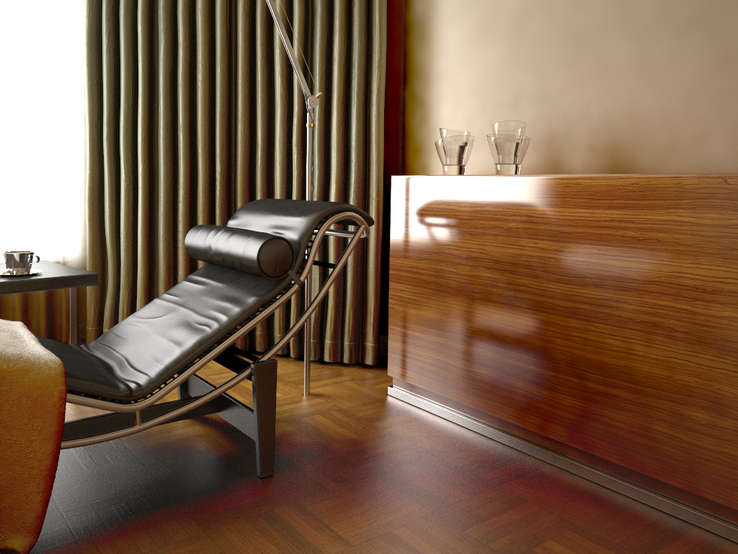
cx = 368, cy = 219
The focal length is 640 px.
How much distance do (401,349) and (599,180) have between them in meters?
1.08

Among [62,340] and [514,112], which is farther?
[62,340]

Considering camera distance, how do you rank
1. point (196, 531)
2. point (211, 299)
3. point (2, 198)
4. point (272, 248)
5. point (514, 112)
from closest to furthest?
point (196, 531) → point (272, 248) → point (211, 299) → point (514, 112) → point (2, 198)

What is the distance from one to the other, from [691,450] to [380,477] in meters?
0.84

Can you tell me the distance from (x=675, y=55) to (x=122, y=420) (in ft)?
6.83

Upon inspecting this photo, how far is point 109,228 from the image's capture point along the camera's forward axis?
3161 mm

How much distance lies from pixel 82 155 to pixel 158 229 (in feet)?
1.93

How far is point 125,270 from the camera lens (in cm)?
313

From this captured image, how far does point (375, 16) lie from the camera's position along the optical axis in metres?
2.95

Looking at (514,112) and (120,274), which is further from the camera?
(120,274)

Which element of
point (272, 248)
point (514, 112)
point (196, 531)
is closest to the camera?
point (196, 531)

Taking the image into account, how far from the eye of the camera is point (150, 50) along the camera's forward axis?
3108 mm

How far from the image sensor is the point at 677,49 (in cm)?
207

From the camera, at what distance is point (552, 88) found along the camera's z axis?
2459 mm

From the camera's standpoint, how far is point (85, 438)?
61.9 inches

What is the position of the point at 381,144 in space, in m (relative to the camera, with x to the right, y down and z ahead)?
(0.06, -0.35, 2.96)

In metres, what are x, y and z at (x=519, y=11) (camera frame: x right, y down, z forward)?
(0.61, -0.84, 2.58)

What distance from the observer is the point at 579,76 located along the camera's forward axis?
7.75 ft

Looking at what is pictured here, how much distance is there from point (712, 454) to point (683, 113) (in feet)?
3.47

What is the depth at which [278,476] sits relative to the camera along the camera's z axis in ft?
6.11

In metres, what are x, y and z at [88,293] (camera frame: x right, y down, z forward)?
(-1.41, 0.37, 3.21)

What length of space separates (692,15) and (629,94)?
0.31 metres

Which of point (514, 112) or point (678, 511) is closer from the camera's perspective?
point (678, 511)
